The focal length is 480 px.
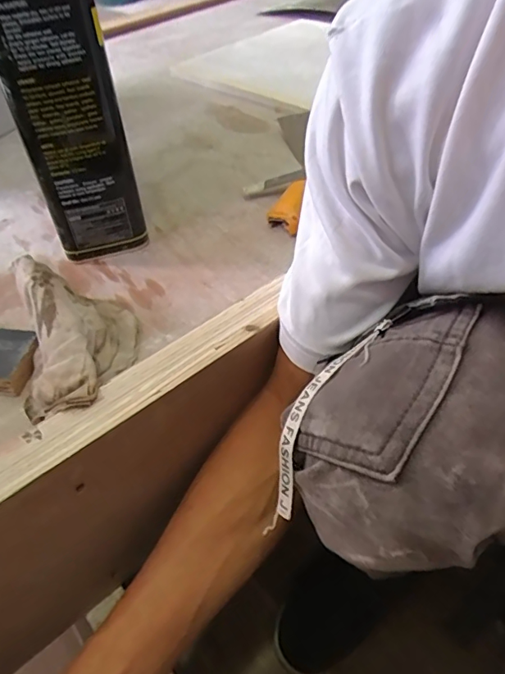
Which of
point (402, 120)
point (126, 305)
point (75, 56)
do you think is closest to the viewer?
point (402, 120)

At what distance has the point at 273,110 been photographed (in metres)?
0.717

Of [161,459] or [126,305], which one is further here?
[126,305]

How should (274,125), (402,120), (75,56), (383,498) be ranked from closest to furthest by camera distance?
(383,498), (402,120), (75,56), (274,125)

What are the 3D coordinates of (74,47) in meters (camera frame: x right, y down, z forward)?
(-0.135, -0.219, 0.353)

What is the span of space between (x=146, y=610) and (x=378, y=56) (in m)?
0.344

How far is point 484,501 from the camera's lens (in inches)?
7.68

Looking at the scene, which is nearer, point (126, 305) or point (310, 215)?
point (310, 215)

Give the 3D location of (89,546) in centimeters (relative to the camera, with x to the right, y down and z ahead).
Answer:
(-12.1, 15.6, 35.0)

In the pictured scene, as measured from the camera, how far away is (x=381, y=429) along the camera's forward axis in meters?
0.210

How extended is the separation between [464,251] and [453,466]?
0.373 ft

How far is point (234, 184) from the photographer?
573 mm

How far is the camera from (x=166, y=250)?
1.599 feet

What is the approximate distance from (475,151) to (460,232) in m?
0.042

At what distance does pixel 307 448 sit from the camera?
9.40 inches

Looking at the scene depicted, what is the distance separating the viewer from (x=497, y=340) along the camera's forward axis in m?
0.244

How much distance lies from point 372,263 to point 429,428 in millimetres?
118

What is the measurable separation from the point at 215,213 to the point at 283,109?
0.923 ft

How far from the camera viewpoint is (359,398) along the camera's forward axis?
0.224m

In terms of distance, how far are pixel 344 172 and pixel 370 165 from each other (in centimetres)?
2.3

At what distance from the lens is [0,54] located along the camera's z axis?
345mm

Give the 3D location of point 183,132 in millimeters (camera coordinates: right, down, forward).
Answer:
(-100, -295, 682)

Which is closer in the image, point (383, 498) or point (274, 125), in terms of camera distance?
point (383, 498)
